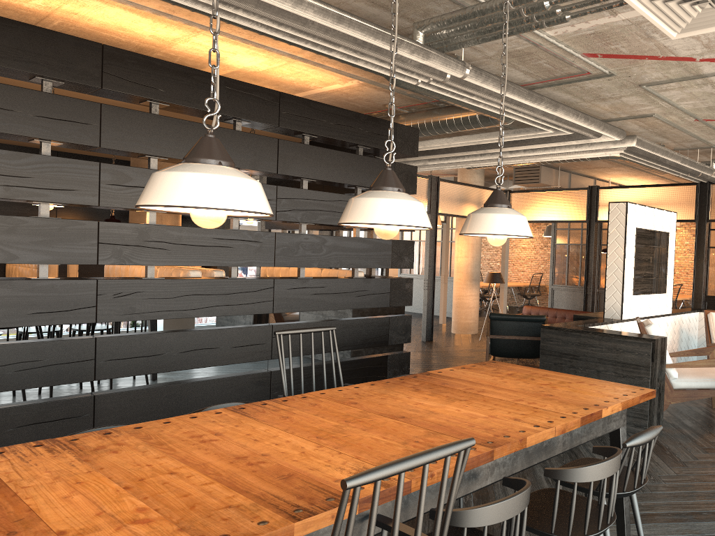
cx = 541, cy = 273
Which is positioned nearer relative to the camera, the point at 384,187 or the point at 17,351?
the point at 384,187

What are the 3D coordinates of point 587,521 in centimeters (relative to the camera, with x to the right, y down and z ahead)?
(17, 89, 209)

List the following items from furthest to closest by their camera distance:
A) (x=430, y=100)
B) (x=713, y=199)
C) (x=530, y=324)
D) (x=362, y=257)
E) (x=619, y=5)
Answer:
1. (x=713, y=199)
2. (x=530, y=324)
3. (x=430, y=100)
4. (x=362, y=257)
5. (x=619, y=5)

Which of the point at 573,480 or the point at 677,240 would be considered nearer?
the point at 573,480

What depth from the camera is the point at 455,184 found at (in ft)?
33.0

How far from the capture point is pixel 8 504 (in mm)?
1453

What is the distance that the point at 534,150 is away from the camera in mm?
6919

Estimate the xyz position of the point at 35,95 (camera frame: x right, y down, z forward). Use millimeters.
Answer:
(-3090, -1089, 3540)

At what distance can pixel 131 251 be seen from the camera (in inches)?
157

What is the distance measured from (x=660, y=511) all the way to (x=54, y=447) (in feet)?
9.40

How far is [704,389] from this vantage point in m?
5.35

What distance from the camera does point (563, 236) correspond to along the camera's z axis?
38.4 ft

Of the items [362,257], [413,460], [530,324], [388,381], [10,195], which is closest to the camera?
[413,460]

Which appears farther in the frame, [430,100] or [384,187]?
[430,100]

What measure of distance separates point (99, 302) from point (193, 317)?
0.62 m

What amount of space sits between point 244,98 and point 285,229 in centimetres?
263

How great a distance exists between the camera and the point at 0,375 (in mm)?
3476

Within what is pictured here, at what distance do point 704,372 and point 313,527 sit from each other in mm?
4607

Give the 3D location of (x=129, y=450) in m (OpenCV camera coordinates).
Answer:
(-1.32, 0.57, 1.86)

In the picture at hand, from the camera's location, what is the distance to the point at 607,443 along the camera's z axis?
183 inches

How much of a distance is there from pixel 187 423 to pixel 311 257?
309 cm

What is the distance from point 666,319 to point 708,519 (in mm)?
4087

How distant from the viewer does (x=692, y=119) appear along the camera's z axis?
21.6ft
